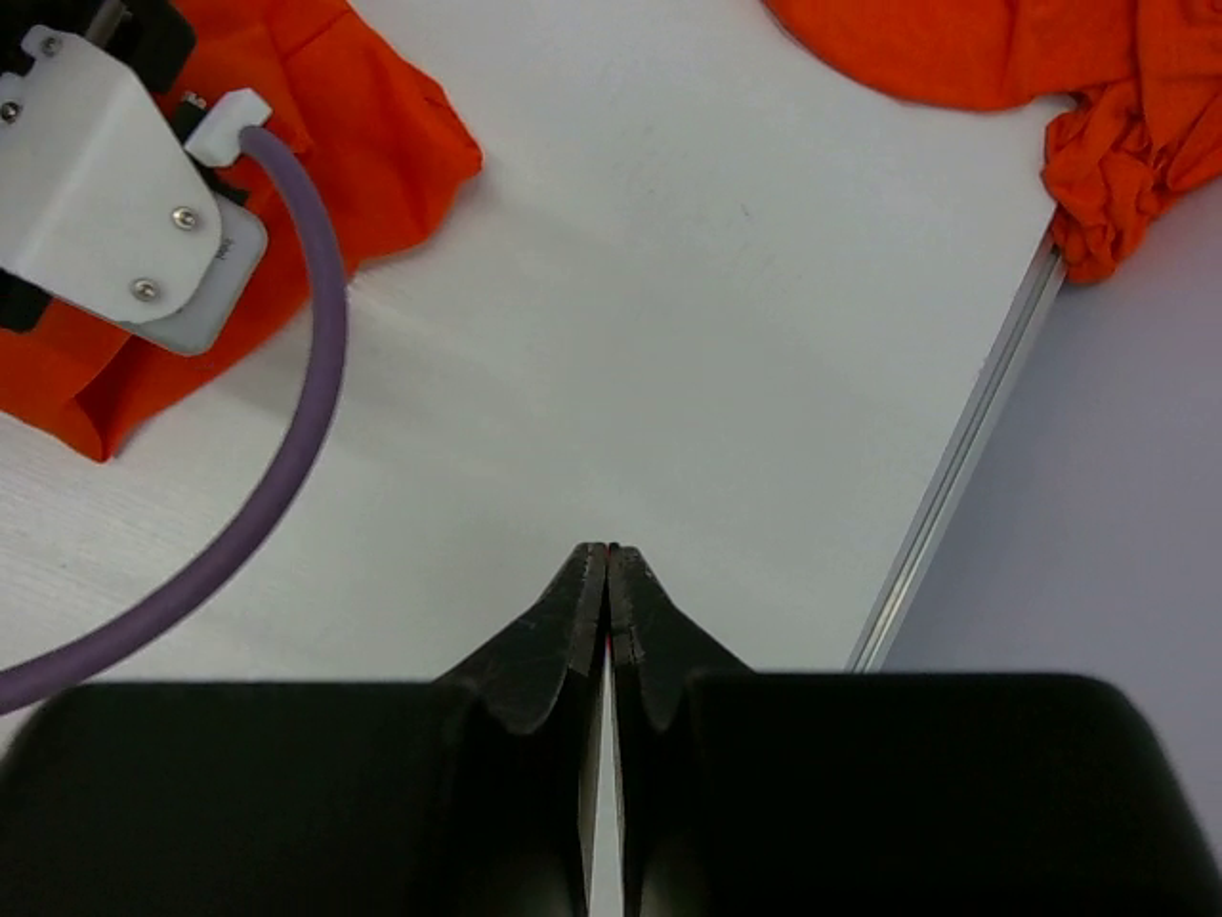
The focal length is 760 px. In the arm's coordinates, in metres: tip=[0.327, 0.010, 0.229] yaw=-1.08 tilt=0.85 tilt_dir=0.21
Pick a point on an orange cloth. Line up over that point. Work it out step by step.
Orange cloth: at (371, 125)
Spot straight below the gripper: (470, 476)
Gap right in the picture: about -0.043 m
Gap up in the picture: about 0.159 m
Picture right, in the arm's axes = (cos(yaw), sin(yaw)) = (cos(-1.08), sin(-1.08)) = (0.471, -0.882)
Picture up, in the arm's axes = (-sin(yaw), cos(yaw)) = (0.882, 0.471)
Move = gap right * picture right + gap up * picture up = -0.043 * (0.471, -0.882) + 0.159 * (0.882, 0.471) = (0.120, 0.113) m
Target = tip + move = (0.327, 0.010) + (0.120, 0.113) = (0.447, 0.123) m
Length of the move = sqrt(0.120^2 + 0.113^2) = 0.165 m
Lined up before moving (within 0.02 m)? 0.165 >= 0.02, so no
